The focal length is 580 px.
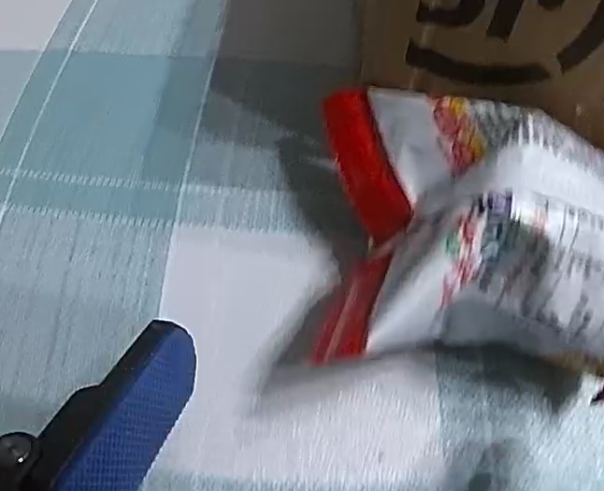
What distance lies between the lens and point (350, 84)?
8.89 inches

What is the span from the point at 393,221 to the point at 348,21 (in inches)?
4.82

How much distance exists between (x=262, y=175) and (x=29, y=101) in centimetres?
10.6

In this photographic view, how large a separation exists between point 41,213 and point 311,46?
0.130m

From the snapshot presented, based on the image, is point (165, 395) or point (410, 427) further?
point (410, 427)

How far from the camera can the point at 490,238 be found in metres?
0.143

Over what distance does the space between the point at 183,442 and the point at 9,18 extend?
0.696ft

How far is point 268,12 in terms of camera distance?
247 mm

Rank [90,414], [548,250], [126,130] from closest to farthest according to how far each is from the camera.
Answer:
[90,414], [548,250], [126,130]

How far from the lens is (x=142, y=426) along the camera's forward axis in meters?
0.097

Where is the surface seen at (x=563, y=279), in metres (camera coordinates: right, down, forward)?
(0.069, 0.010, 0.144)

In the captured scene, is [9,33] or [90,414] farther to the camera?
[9,33]

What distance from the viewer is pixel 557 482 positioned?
0.149m

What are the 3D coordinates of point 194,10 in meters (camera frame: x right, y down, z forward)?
(-0.052, -0.104, 0.246)

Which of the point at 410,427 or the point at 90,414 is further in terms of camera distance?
the point at 410,427

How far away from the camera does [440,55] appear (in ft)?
0.547

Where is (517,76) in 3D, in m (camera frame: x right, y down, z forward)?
(0.068, -0.054, 0.170)

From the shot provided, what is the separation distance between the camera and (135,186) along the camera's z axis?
19.7cm

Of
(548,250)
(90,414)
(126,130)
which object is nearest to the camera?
(90,414)

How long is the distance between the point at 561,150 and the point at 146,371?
126mm

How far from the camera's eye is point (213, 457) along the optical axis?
153mm

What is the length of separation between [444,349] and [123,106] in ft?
0.485

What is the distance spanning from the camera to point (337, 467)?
0.501ft
